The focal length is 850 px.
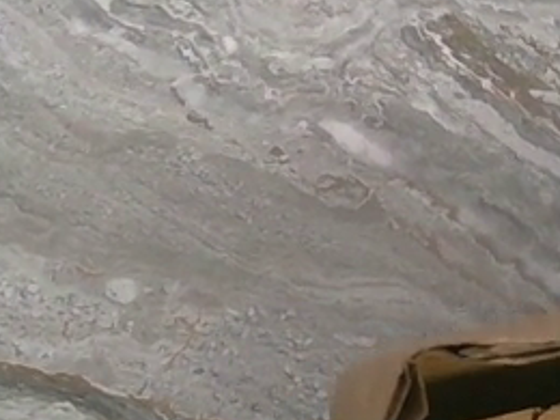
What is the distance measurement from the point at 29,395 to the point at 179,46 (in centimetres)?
16.4

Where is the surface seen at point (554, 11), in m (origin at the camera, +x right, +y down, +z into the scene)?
(0.134, -0.096, 0.414)

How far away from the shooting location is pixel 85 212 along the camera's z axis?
1.014 ft

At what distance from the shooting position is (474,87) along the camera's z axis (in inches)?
14.78

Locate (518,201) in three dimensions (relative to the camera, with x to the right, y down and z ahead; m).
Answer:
(0.097, -0.003, 0.340)

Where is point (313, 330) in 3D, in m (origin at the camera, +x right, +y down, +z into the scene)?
(0.012, 0.042, 0.293)

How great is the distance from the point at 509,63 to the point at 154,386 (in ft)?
0.73

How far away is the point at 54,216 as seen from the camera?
1.006 feet

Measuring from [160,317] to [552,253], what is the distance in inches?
6.07

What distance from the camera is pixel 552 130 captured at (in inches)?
14.45

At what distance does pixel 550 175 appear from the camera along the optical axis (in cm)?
35.1

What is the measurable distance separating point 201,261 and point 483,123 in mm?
141

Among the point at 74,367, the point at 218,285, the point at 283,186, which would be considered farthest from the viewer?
the point at 283,186

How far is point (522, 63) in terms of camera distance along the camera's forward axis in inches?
15.30

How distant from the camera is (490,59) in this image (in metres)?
0.39

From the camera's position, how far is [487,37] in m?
0.40

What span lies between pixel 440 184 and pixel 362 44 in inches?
3.15

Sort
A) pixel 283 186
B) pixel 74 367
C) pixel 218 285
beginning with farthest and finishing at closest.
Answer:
pixel 283 186 > pixel 218 285 > pixel 74 367

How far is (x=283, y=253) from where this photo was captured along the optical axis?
0.31m

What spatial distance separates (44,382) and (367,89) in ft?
0.60

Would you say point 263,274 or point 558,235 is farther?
point 558,235

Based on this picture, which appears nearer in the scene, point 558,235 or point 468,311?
point 468,311

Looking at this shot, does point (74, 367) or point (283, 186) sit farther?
point (283, 186)
